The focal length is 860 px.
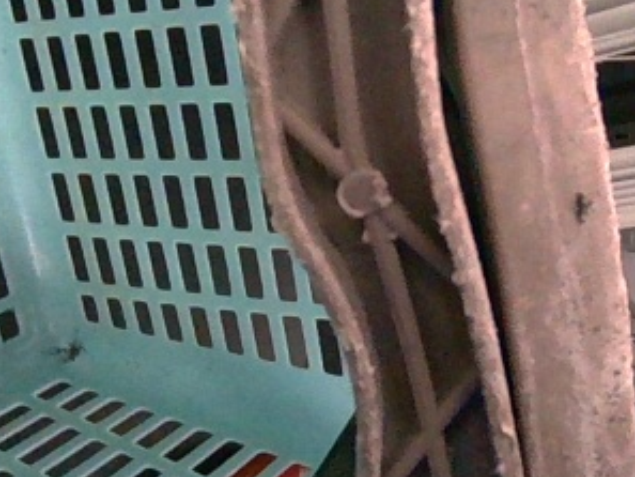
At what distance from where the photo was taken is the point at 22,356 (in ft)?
1.231

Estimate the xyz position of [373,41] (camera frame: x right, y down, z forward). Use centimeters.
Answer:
(0.5, -1.8, 7.6)

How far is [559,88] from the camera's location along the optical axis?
2.84 inches

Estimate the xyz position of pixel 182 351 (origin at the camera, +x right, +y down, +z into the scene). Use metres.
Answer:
(-0.053, 0.046, 0.353)

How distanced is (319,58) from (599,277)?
3.1 cm

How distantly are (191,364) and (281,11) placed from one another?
288 millimetres

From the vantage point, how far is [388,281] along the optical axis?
7.6 centimetres

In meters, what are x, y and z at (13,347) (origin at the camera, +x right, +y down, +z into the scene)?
(-0.125, 0.045, 0.372)

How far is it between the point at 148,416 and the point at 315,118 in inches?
11.76

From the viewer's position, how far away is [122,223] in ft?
1.172

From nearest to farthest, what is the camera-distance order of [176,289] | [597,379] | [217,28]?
[597,379], [217,28], [176,289]

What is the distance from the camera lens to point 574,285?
0.235ft

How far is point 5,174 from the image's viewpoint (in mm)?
362

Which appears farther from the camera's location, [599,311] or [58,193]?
[58,193]

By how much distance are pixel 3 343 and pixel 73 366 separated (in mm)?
31

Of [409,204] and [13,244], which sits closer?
[409,204]

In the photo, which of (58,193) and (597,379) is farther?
(58,193)

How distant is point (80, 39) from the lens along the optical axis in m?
0.337

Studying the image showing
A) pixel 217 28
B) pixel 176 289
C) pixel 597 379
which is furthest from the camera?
pixel 176 289

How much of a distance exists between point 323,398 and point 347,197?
248 mm

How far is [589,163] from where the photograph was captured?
7.2cm

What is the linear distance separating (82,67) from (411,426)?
29.5cm

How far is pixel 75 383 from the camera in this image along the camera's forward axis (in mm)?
382
